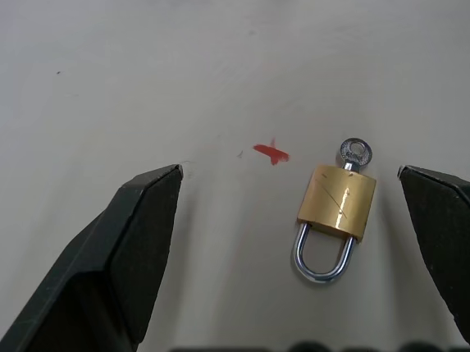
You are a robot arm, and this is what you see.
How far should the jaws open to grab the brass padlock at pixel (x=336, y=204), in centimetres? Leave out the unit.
2.2
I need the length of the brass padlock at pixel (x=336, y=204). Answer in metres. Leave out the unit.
0.054
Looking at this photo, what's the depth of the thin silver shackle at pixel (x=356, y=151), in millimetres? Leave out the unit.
120
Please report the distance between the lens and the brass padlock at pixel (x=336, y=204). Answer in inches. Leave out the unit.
4.2
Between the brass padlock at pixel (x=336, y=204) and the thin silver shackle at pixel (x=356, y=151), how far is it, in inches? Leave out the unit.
1.0
